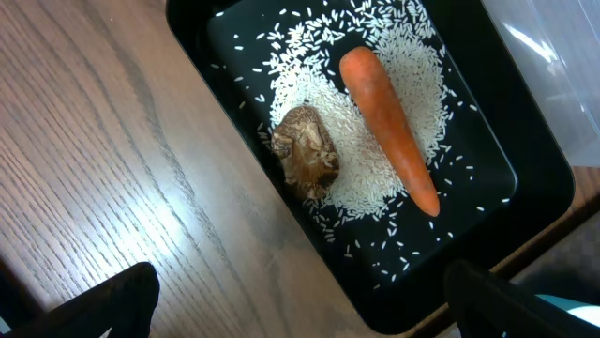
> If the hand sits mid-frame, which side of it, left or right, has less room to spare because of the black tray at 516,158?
Right
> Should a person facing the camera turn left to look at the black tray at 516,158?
Yes
